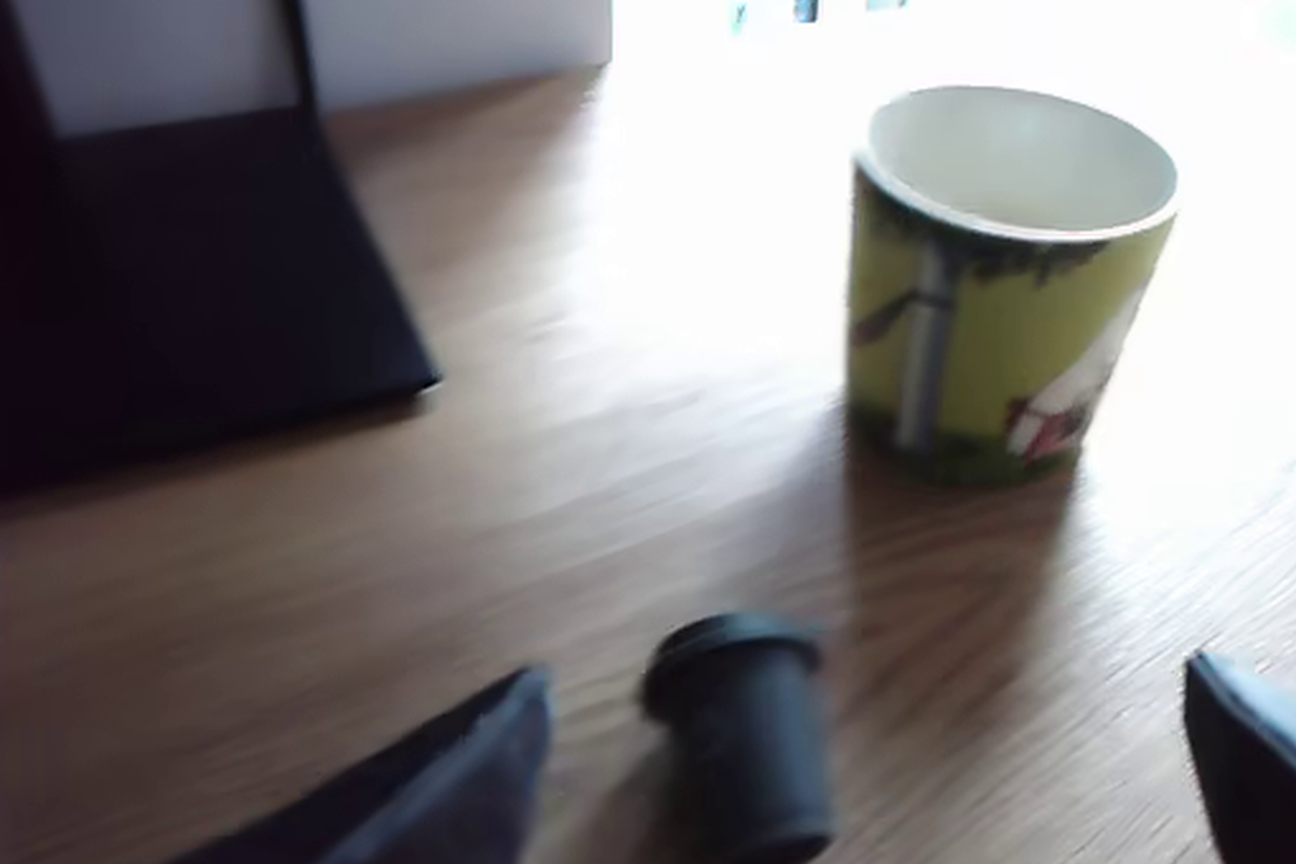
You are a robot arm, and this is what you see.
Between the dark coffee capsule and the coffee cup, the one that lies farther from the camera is the coffee cup.
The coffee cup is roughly 7.2 cm across.
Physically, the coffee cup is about 10.6 cm in length.
